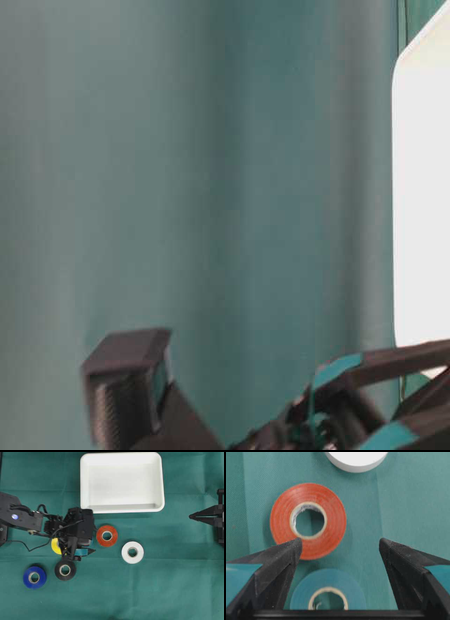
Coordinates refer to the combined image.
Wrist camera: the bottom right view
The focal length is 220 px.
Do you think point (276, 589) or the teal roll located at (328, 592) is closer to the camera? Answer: Point (276, 589)
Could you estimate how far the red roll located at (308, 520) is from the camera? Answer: About 23.3 centimeters
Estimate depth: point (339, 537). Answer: About 21.2 centimeters
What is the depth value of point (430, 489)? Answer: About 24.0 centimeters
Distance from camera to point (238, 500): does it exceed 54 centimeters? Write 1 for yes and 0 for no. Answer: 0
